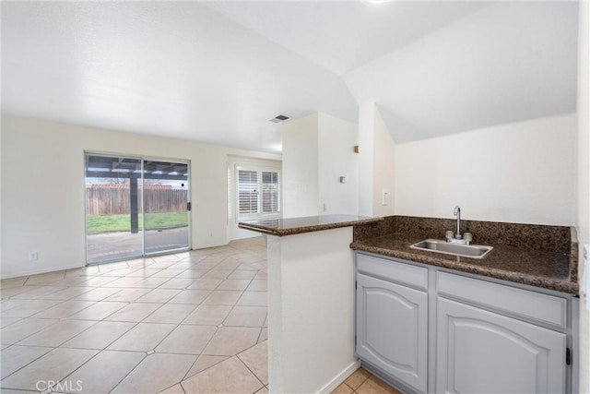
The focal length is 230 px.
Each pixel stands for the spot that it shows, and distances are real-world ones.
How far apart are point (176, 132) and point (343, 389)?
4.46 m

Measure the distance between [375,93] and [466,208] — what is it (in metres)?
1.15

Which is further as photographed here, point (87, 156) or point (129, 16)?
point (87, 156)

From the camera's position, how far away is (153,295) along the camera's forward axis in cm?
282

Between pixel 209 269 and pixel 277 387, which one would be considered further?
pixel 209 269

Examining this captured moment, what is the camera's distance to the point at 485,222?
5.32ft

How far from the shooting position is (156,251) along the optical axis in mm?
4688

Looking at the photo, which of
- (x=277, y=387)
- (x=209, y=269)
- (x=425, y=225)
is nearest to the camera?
(x=277, y=387)

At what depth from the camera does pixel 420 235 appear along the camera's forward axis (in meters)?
1.90

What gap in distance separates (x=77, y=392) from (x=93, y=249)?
11.3 ft

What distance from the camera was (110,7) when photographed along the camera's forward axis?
54.5 inches

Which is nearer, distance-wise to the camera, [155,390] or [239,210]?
[155,390]

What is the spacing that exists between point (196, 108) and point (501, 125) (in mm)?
3168

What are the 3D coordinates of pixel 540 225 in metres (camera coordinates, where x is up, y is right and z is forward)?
(-0.18, 1.54, 1.42)

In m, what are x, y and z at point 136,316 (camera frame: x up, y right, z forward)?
(-1.23, -1.62, 2.32)

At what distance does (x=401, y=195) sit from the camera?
2084mm

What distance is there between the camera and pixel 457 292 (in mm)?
1132

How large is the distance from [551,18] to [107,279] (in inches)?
202

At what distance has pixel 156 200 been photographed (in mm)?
4641

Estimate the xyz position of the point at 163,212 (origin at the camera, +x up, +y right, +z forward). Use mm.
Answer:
(-328, -2747, 4723)

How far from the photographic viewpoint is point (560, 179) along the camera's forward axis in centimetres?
137

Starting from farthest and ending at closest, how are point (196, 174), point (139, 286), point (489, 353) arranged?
point (196, 174), point (139, 286), point (489, 353)

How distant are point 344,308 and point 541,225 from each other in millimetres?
1345
